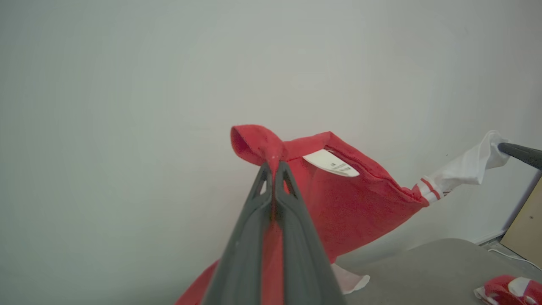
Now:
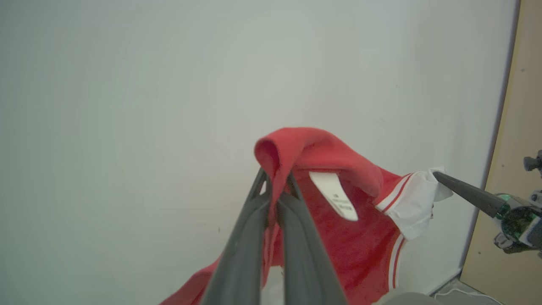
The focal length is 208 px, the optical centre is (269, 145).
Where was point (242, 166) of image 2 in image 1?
[288, 51]
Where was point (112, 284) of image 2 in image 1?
[151, 171]
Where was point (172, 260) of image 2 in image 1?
[210, 154]
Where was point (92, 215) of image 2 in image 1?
[124, 90]
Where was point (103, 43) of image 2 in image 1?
out of view
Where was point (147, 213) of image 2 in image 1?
[183, 95]
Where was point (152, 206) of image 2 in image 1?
[187, 87]
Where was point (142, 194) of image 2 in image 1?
[176, 70]
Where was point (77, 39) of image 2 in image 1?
out of view
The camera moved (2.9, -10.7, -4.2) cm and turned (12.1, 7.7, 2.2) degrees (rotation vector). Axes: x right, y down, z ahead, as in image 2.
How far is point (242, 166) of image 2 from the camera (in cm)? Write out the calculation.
Match in image 1: (288, 51)
Lens distortion: small
Without the rotation = (288, 51) rotated by (-12.1, -7.7, -2.2) degrees = (257, 100)
Shift in y = 100 - 166 = -66 px
Pixels from centre = 100 - 145 = -45 px
Depth = (focal length · move down - pixels from centre · move ahead) / shift = (208 · (-10.7) - (-45) · (-4.2)) / (-66) = (-2225.6 - 189) / (-66) = -2414.6 / (-66) = 36.6 cm
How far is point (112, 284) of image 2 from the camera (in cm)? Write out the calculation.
Match in image 1: (151, 171)
Lens distortion: too large to triangulate
Estimated depth ≈ 30.7 cm
